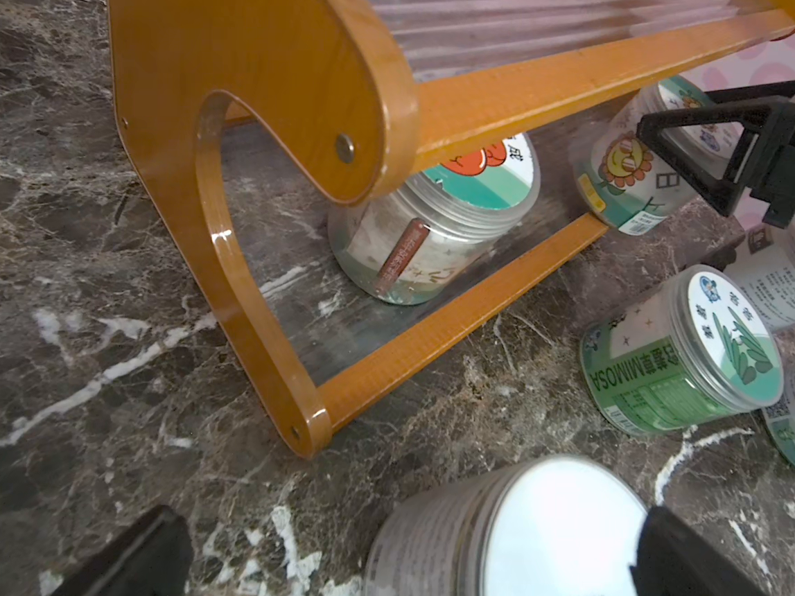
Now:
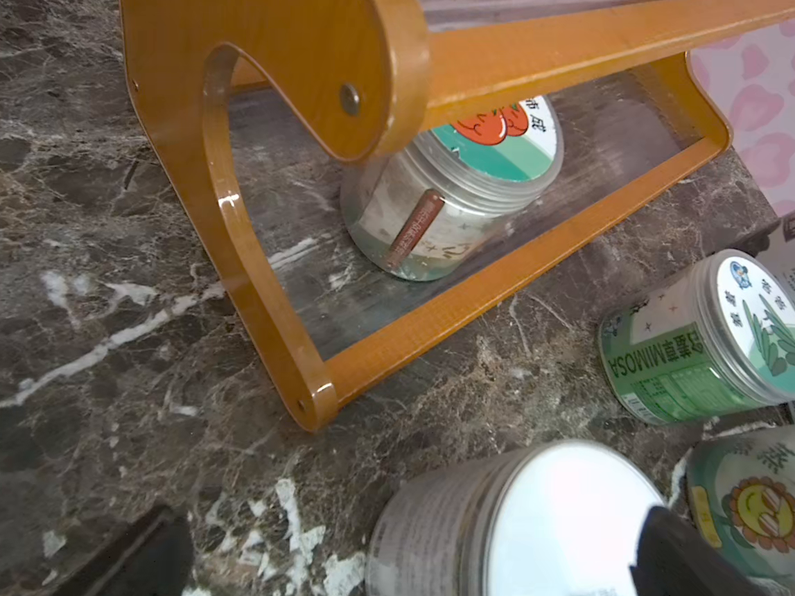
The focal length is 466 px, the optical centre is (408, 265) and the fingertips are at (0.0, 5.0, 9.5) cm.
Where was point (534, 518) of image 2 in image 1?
[525, 533]
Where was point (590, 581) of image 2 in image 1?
[580, 590]
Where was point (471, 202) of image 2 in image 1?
[455, 230]
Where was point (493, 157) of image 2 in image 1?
[475, 187]
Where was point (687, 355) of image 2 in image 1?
[663, 367]
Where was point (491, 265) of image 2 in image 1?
[475, 286]
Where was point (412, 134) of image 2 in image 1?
[402, 177]
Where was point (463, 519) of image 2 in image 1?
[458, 537]
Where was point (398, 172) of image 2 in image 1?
[385, 204]
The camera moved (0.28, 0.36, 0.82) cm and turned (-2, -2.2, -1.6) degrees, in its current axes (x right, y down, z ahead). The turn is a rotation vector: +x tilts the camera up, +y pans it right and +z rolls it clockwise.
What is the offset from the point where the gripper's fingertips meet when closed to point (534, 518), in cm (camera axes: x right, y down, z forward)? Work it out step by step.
Same point in image 1: (525, 533)
Lens distortion: small
With the camera's turn undone = (525, 533) rotated by (2, 2.2, 1.6) degrees = (534, 518)
Disparity in x = 534 - 534 = 0 px, too small to triangulate
Estimated depth ~ 14.1 cm
Right of the camera ~ 3.8 cm
Down from the camera ~ 7.2 cm
Offset = (right, down, depth) - fingertips = (3.8, 7.2, 14.1) - (0.0, 5.0, 9.5) = (3.8, 2.2, 4.6) cm
Between the fingers? no
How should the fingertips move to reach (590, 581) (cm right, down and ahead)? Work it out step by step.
Same point in image 1: (580, 590)
Lens distortion: small
With the camera's turn undone = (580, 590) rotated by (2, 2.2, 1.6) degrees = (587, 576)
Disparity in y = 576 - 581 = -5 px, too small to triangulate
Estimated depth ~ 14.1 cm
Right of the camera ~ 5.5 cm
Down from the camera ~ 9.0 cm
Offset = (right, down, depth) - fingertips = (5.5, 9.0, 14.1) - (0.0, 5.0, 9.5) = (5.5, 4.0, 4.6) cm
Between the fingers? no
